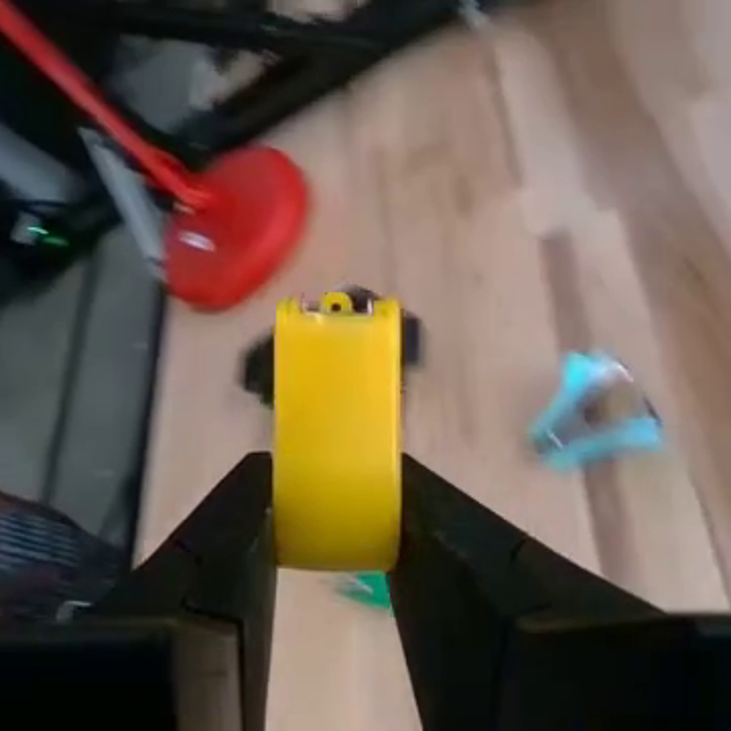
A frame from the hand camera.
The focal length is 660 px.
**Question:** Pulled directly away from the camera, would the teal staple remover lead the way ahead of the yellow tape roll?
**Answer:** yes

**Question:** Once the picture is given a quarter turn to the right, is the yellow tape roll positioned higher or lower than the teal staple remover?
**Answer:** higher

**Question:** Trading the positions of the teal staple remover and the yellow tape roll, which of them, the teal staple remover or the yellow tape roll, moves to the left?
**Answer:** the teal staple remover

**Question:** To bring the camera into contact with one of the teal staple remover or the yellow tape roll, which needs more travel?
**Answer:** the teal staple remover

